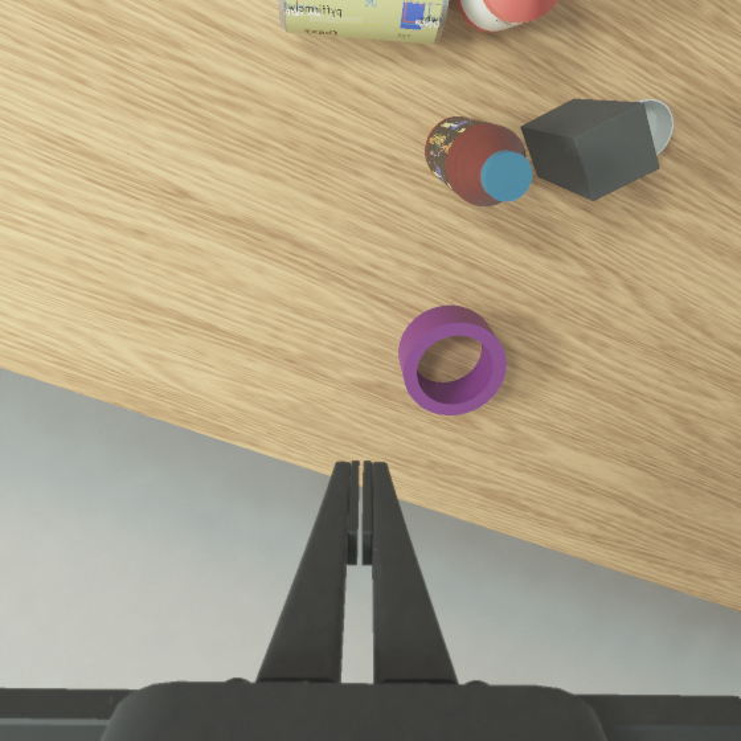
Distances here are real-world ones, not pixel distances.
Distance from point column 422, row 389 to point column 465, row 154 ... 24.9 cm
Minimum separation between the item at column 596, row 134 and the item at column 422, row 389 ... 14.0 cm
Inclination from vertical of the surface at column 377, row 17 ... 50°
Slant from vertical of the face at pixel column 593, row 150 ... 90°
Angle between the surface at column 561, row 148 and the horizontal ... 90°
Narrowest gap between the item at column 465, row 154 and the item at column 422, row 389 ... 12.1 cm
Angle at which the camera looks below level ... 63°
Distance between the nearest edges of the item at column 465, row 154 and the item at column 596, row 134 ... 3.2 cm
